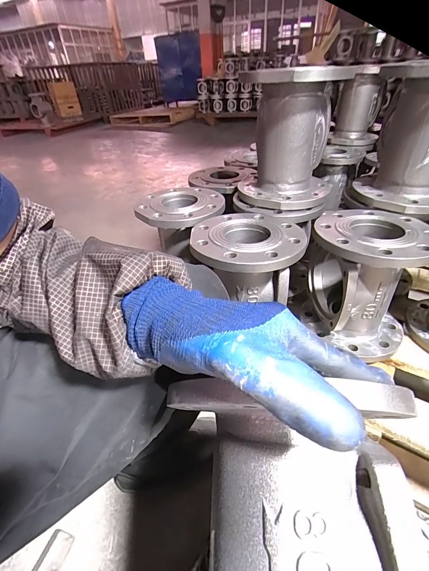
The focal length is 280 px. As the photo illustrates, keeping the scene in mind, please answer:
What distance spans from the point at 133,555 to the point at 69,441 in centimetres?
35.5

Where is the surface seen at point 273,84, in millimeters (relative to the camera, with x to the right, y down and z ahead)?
(91, -311, 437)

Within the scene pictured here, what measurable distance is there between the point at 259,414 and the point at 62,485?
218 millimetres

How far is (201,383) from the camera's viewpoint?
0.611ft

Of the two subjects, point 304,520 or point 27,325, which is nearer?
point 304,520

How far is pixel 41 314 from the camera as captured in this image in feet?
0.754

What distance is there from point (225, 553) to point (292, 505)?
57mm

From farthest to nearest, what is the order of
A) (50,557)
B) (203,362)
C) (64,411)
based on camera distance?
1. (50,557)
2. (64,411)
3. (203,362)

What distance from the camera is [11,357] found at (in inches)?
10.33

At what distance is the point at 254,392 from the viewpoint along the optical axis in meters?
0.144

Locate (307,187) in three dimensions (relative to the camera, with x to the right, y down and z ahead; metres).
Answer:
(0.188, -0.199, 0.573)

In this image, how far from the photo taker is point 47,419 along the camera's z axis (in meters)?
0.255

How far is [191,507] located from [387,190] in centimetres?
66.8

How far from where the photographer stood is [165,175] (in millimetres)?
2014

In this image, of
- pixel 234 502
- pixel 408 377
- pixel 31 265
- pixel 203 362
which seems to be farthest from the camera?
pixel 408 377

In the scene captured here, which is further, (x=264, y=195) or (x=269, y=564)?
(x=264, y=195)

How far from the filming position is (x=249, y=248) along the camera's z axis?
43.1 centimetres

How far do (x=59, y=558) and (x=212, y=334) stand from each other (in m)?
0.554

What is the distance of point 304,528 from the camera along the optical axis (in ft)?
0.540

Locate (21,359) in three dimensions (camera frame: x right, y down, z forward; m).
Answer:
(-0.177, 0.068, 0.259)

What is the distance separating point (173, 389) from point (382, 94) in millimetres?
1094

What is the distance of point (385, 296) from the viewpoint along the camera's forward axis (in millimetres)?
480

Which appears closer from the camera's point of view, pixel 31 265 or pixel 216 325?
pixel 216 325
